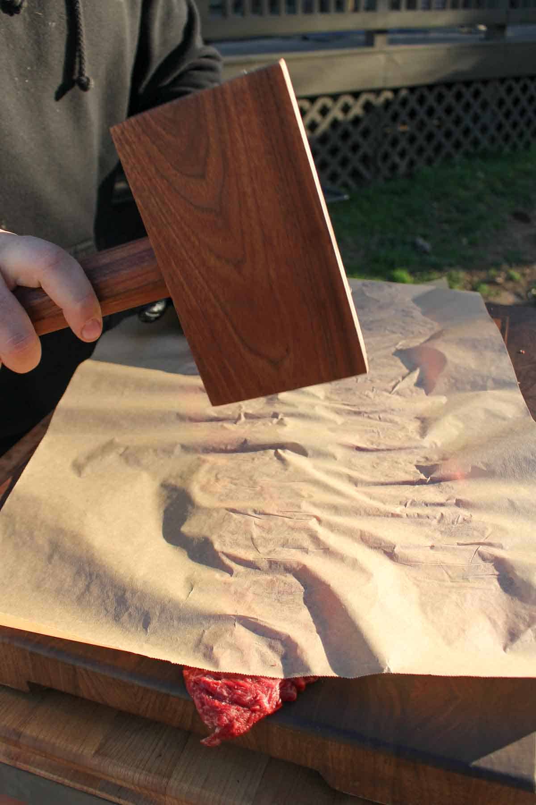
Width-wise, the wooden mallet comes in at 16 centimeters.
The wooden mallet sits 54 centimeters from the camera.
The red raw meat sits 55 centimeters from the camera.
